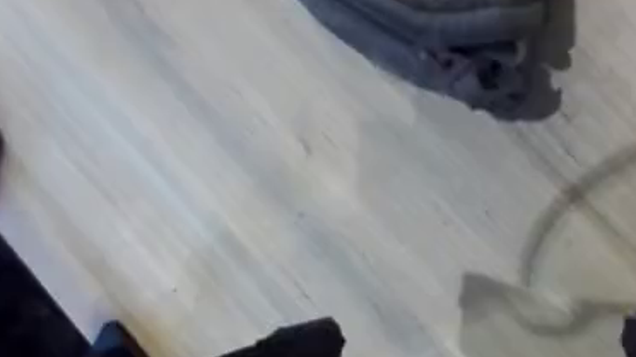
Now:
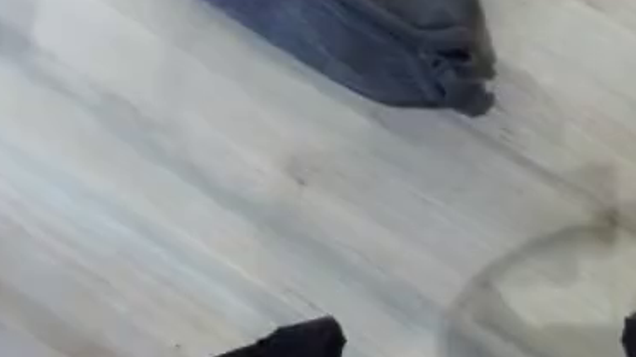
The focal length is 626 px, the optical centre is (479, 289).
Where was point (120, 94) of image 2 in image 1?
out of view
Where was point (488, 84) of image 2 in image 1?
[554, 79]
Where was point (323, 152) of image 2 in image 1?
[336, 118]
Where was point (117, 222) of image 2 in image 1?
[123, 139]
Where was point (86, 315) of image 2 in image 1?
[96, 228]
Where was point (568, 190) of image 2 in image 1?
[634, 260]
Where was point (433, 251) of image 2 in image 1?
[445, 281]
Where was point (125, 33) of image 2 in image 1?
out of view
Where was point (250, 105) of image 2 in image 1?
[260, 32]
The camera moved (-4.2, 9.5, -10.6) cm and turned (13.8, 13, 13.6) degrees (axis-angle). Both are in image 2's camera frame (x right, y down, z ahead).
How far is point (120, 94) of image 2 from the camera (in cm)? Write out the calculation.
In image 1: out of view, so can't triangulate
Depth by eye ≈ 38.9 cm
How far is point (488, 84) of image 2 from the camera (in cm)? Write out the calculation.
In image 1: (554, 79)
Lens distortion: small
Corrected for the turn = (554, 79) rotated by (-13.8, -13, -13.6) degrees = (380, 241)
Parallax in y = 241 − 84 = 157 px
Pixels from centre = 241 − 289 = -48 px
Depth = (focal length × move down − pixels from centre × move ahead) / parallax = (626 × 9.5 − (-48) × (-10.6)) / 157 = (5947 − 508.8) / 157 = 5438.2 / 157 = 34.6 cm
